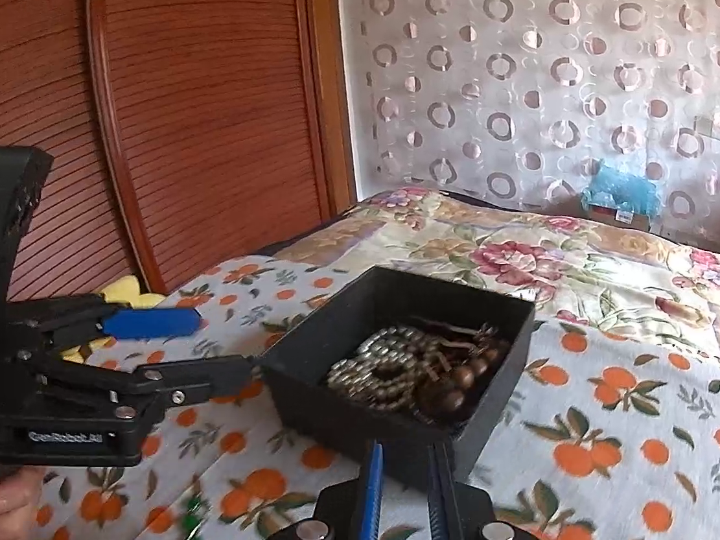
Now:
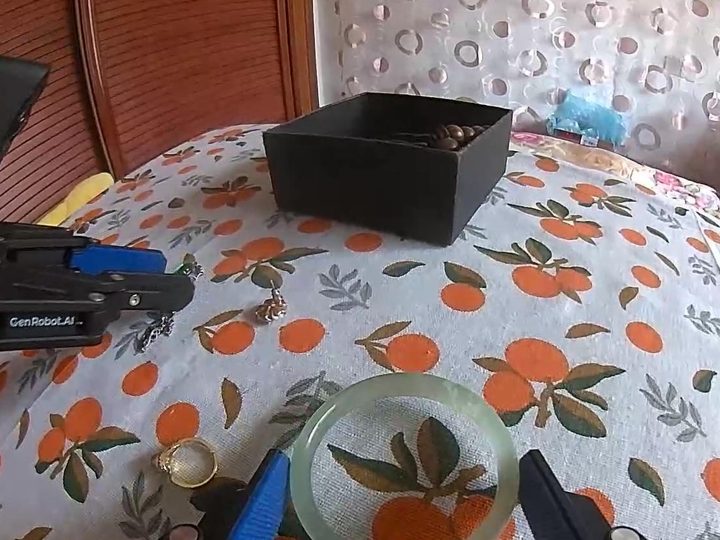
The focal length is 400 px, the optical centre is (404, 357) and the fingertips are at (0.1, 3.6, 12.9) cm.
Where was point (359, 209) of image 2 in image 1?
[359, 450]
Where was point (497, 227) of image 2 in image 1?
[506, 465]
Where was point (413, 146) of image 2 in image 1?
[410, 418]
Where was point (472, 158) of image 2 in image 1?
[474, 426]
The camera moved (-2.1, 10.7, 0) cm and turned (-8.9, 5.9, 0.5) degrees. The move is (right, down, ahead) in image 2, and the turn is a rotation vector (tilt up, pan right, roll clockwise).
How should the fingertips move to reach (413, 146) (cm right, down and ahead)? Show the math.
Match in image 1: (410, 418)
Lens distortion: too large to triangulate
Depth by eye ≈ 17.9 cm
Right of the camera ≈ 0.4 cm
Down from the camera ≈ -10.5 cm
Offset = (right, down, depth) - fingertips = (0.4, -10.5, 17.9) - (0.1, 3.6, 12.9) = (0.3, -14.1, 5.0) cm
If I closed now, would that point be between the fingertips? no
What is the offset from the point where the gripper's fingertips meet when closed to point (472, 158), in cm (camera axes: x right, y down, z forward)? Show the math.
Match in image 1: (474, 426)
Lens distortion: too large to triangulate
Depth by eye ≈ 19.3 cm
Right of the camera ≈ 3.6 cm
Down from the camera ≈ -10.6 cm
Offset = (right, down, depth) - fingertips = (3.6, -10.6, 19.3) - (0.1, 3.6, 12.9) = (3.5, -14.2, 6.4) cm
If I closed now, would that point be between the fingertips? no
